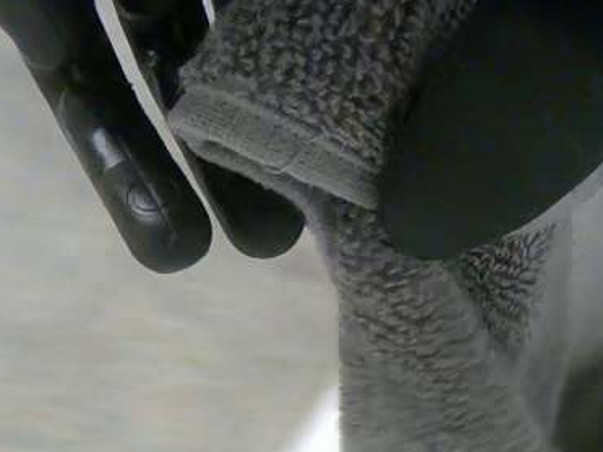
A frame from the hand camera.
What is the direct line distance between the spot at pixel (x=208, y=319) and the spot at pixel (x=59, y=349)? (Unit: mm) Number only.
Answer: 140
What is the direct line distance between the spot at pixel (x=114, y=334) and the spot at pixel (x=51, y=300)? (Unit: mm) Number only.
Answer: 65
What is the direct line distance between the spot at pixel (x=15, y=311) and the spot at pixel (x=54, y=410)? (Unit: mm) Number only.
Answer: 98
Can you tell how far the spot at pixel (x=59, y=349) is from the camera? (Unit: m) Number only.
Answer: 0.601
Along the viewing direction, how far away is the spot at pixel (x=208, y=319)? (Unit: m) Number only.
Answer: 0.637
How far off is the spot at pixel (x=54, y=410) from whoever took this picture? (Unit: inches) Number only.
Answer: 23.3
